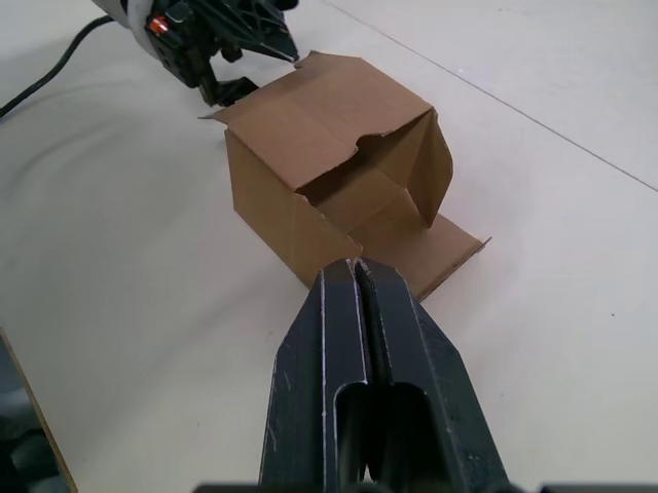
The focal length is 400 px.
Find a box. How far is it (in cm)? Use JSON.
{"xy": [341, 161], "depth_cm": 19.7}
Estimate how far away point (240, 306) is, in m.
0.218
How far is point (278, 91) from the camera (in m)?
0.226
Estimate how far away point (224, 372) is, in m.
0.197
